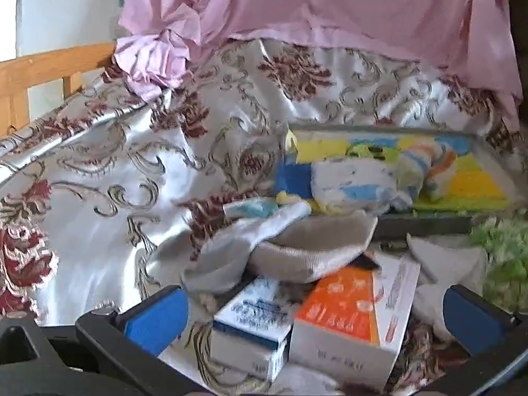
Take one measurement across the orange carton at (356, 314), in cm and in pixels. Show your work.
Real size ~ 7.5 cm
Opposite edges: (305, 302), (405, 327)
Size in pixels = sqrt((405 - 305)**2 + (327 - 302)**2) = 103 px
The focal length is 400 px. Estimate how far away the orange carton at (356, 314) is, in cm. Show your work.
Distance from the camera = focal length * real size / size in pixels = 400 * 7.5 / 103 = 29.1 cm
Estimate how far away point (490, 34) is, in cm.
80.7
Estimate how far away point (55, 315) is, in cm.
23.1
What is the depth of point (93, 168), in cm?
37.9
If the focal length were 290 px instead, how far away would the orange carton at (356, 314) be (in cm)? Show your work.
Distance from the camera = focal length * real size / size in pixels = 290 * 7.5 / 103 = 21.1 cm
